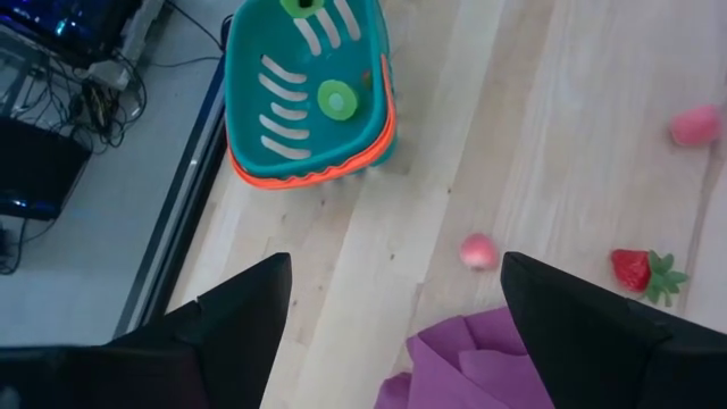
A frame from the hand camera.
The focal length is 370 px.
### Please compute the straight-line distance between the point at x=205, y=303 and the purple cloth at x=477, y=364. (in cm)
23.0 centimetres or so.

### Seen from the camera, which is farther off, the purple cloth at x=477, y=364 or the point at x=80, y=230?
The point at x=80, y=230, I'd say.

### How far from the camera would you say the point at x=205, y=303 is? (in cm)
The point at x=205, y=303 sits about 7.2 centimetres away.

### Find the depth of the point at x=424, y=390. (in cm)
Around 26.2 centimetres.

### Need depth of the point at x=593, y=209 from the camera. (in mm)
305 millimetres or so.

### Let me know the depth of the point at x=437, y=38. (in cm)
Somewhere near 40.3 centimetres.

